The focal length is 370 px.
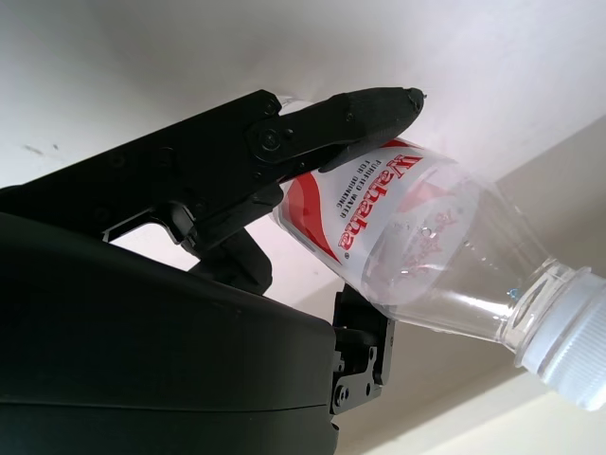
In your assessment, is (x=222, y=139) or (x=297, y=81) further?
(x=297, y=81)

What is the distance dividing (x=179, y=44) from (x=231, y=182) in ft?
0.345

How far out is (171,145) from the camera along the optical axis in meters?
0.075

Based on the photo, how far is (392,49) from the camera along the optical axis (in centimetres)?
21.4

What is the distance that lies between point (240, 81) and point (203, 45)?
27 mm

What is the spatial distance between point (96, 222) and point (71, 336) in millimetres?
26

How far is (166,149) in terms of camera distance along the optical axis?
0.246 ft

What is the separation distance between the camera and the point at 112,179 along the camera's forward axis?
7.0cm

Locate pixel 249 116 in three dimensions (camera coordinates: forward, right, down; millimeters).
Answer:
(84, -14, -25)

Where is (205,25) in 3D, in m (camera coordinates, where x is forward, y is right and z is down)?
(0.151, -0.043, -0.083)

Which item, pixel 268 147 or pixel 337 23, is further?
pixel 337 23

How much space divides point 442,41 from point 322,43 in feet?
0.295

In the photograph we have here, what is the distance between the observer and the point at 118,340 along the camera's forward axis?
0.053 meters

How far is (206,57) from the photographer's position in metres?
0.163

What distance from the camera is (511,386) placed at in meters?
0.648

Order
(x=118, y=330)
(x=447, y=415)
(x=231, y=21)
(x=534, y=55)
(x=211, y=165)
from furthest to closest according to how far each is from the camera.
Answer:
1. (x=447, y=415)
2. (x=534, y=55)
3. (x=231, y=21)
4. (x=211, y=165)
5. (x=118, y=330)

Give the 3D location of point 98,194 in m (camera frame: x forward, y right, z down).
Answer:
(0.069, -0.039, -0.006)

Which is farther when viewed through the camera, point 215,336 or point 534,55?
point 534,55

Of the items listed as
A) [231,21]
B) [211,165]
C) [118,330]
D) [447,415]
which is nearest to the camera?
[118,330]

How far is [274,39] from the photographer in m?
0.171

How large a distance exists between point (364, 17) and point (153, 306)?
0.182 metres

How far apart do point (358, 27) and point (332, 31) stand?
1.6cm

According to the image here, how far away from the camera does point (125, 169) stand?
0.233 feet
